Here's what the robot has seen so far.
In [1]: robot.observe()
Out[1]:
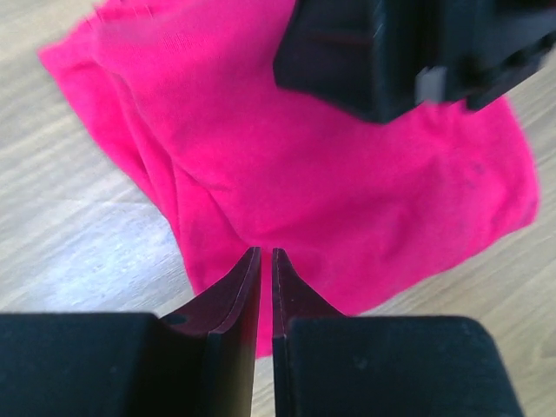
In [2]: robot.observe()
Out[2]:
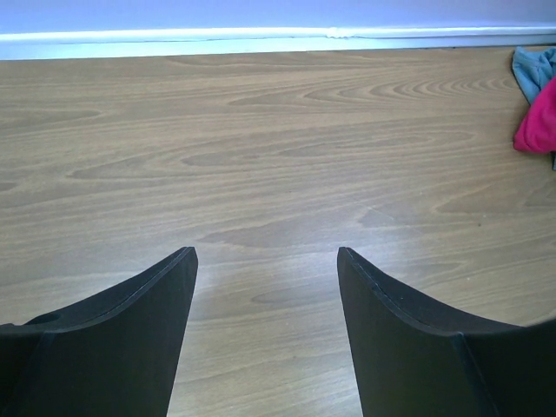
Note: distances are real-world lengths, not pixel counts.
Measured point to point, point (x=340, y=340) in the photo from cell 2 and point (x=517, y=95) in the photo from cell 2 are 0.442m apart.
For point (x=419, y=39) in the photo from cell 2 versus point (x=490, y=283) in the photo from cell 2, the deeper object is point (x=419, y=39) in the photo from cell 2.
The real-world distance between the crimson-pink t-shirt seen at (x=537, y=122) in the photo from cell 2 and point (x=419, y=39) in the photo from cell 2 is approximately 0.199m.
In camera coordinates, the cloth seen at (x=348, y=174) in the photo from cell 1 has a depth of 0.190m.
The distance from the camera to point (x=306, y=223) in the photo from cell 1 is 0.187m.
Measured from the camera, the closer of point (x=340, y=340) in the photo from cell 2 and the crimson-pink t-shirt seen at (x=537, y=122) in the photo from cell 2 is point (x=340, y=340) in the photo from cell 2.
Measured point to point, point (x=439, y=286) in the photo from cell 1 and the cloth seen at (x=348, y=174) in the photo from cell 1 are 0.108m apart.
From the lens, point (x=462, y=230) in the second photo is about 0.434m away.
